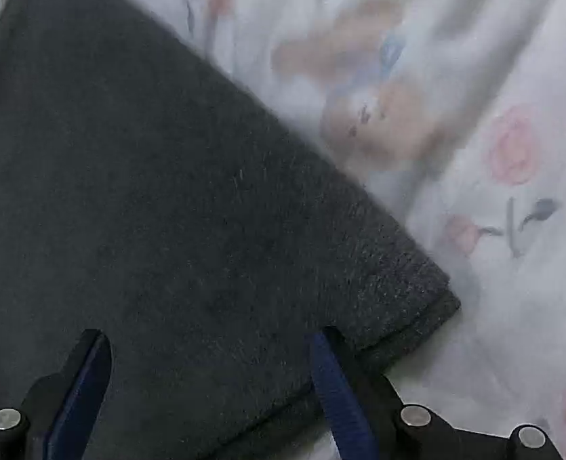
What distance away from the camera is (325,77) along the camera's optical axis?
0.13m

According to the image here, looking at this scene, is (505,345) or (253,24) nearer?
(505,345)

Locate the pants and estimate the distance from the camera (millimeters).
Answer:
(126, 201), 144 millimeters

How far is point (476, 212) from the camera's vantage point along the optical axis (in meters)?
0.11

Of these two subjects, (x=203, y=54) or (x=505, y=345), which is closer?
(x=505, y=345)

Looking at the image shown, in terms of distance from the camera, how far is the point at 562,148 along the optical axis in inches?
4.06

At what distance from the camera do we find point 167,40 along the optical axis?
5.57 inches

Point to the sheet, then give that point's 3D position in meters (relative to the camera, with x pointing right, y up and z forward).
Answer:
[499,52], at (0.070, 0.054, 0.110)

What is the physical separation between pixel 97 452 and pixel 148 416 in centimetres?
3.5

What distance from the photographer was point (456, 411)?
4.36 inches

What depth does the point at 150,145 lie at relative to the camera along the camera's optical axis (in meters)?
0.14

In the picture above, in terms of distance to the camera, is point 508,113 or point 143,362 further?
point 143,362

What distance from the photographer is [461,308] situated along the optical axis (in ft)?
0.38

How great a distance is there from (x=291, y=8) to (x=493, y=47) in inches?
2.87

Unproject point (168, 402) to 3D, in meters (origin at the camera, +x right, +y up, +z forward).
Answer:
(-0.038, -0.061, 0.133)

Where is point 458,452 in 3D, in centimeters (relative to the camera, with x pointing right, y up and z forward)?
(3.6, -4.2, 6.7)

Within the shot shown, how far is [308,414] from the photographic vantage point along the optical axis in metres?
0.12

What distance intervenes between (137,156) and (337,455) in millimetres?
126

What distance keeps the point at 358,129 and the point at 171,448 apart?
127 mm
